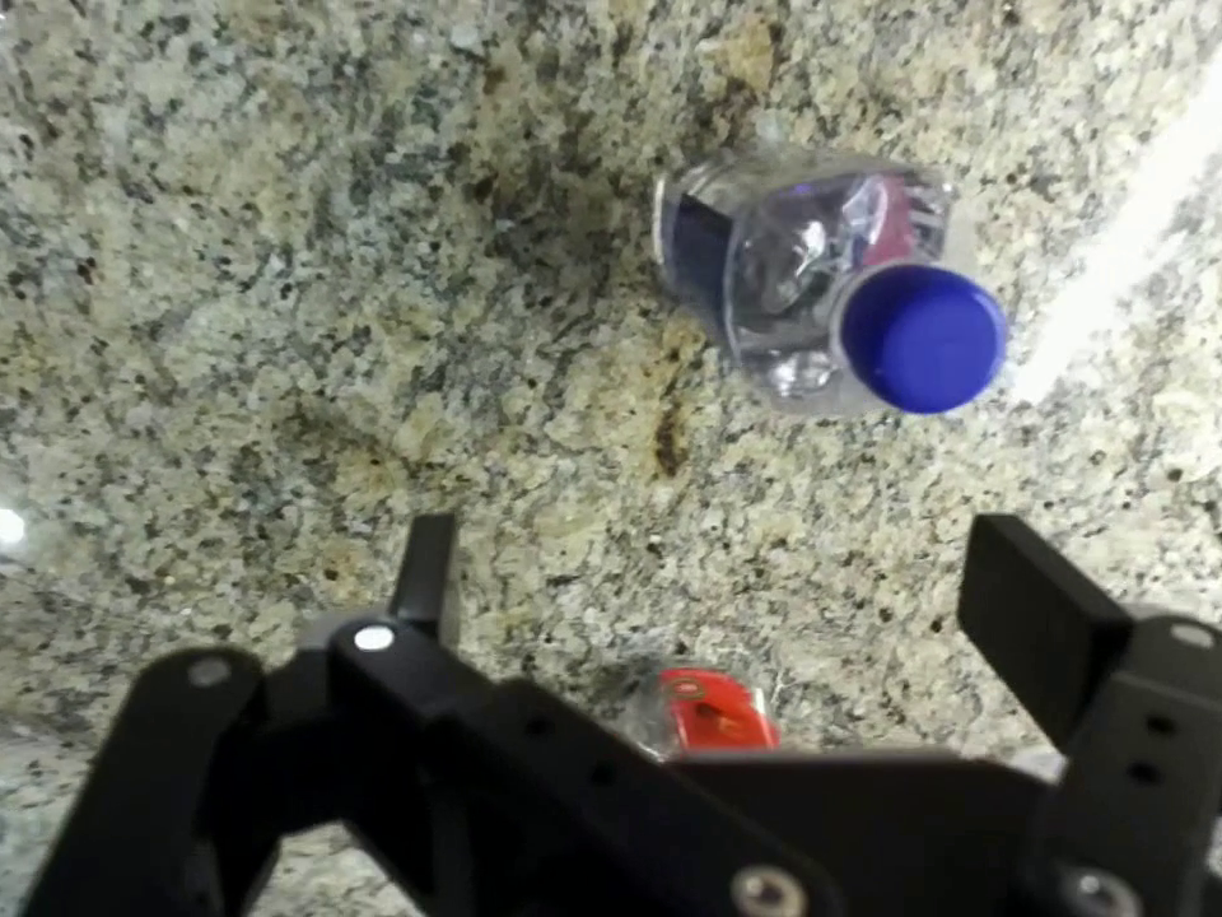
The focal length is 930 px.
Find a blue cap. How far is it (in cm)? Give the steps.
Pixel: (924, 322)
Edges: (848, 301), (994, 373)
Size in the image = √((994 - 848)² + (373 - 301)²) = 163 px
True size ≈ 3.3 cm
Distance from the camera = focal length × true size / size in the image = 930 × 3.3 / 163 = 18.8 cm
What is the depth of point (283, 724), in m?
0.110
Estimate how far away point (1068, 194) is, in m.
0.360
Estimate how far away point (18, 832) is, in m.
0.314
